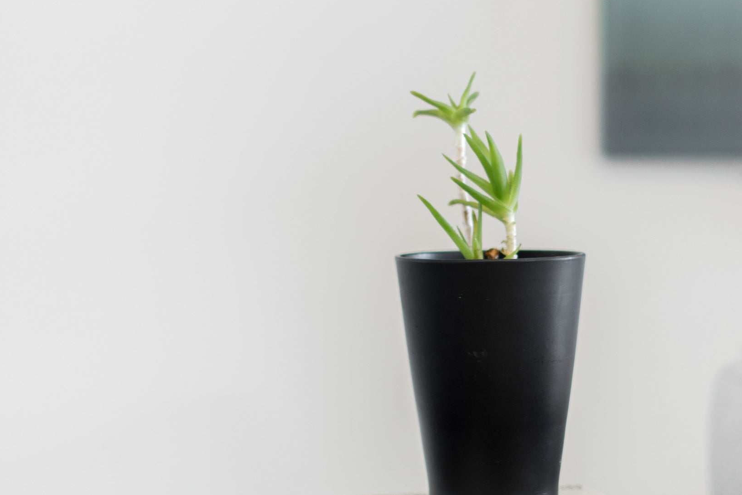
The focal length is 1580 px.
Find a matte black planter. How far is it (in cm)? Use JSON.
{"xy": [492, 379], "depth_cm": 101.8}
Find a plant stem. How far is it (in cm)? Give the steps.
Location: (460, 193)
Edges: (460, 124), (468, 243)
Apparent size = √((468 − 460)² + (243 − 124)²) = 119 px
Real size ≈ 8.2 cm
Depth = focal length × real size / apparent size = 1580 × 8.2 / 119 = 108.9 cm
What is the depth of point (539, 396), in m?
1.030
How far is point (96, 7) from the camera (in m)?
1.406
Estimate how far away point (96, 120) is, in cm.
141.8
